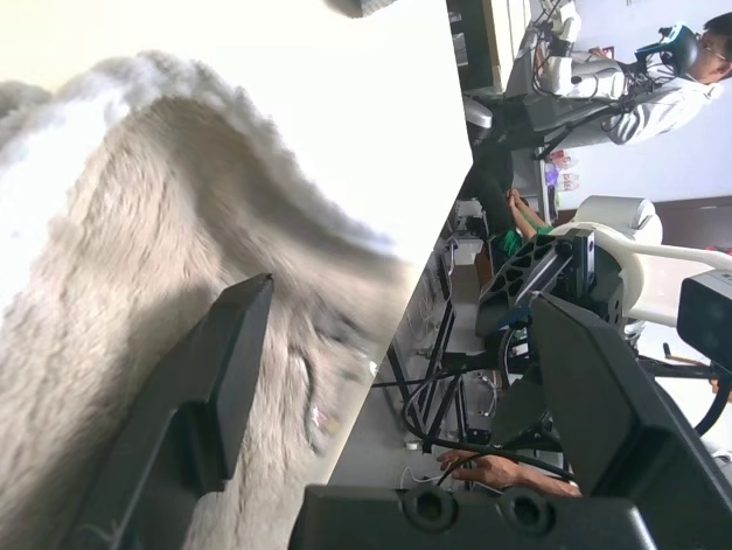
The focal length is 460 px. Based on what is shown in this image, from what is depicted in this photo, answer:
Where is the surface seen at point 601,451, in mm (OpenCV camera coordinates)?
(45, 34, 87)

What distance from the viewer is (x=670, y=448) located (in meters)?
0.075

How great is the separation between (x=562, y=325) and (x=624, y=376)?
0.084 feet

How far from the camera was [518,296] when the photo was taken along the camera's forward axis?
0.259 m

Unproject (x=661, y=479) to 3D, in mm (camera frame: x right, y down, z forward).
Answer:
(50, 35, 77)

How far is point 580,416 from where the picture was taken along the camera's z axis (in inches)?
3.82

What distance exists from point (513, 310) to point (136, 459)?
0.221 meters

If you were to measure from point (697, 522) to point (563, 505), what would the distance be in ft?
0.090

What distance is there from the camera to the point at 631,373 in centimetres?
8.7

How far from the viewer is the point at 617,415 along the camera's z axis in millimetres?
83

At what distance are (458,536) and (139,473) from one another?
0.044m

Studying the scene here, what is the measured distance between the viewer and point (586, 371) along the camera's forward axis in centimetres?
9.6

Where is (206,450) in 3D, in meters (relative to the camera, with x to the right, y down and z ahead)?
(-0.029, 0.032, 0.084)

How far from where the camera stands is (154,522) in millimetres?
67

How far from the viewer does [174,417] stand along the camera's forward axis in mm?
74

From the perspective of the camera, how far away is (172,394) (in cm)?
7.8
